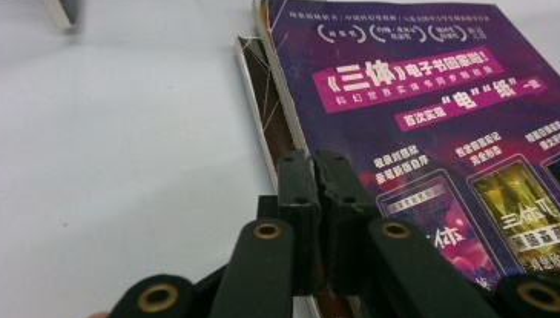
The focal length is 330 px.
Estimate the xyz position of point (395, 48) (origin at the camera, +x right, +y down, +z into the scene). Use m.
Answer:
(0.067, -0.065, 0.193)

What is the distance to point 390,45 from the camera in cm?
19.3

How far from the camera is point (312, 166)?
3.81 inches

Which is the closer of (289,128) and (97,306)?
(97,306)

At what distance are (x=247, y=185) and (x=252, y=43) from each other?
76mm

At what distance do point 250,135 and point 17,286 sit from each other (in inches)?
4.00

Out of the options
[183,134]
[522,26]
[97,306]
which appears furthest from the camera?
[522,26]

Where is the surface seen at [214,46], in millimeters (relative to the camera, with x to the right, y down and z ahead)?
(-36, -62, 183)

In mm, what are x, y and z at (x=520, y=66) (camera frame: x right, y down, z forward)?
(155, -59, 210)

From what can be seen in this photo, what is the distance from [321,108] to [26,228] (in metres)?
0.126

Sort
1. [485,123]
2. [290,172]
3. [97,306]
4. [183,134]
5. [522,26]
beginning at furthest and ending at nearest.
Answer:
[522,26], [485,123], [183,134], [97,306], [290,172]

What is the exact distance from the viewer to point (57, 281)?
0.113m

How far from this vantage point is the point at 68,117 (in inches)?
5.70

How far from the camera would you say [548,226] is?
0.150 meters

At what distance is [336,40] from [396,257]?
0.486 feet

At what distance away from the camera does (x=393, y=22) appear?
8.07 inches

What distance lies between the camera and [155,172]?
0.457 feet

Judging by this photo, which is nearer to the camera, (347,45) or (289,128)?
(289,128)

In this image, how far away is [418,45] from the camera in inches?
7.82

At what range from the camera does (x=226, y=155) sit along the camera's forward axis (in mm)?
149

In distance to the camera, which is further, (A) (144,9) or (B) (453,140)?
(A) (144,9)

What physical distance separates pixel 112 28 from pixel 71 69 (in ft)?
0.112

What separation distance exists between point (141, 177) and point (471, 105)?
0.173 metres
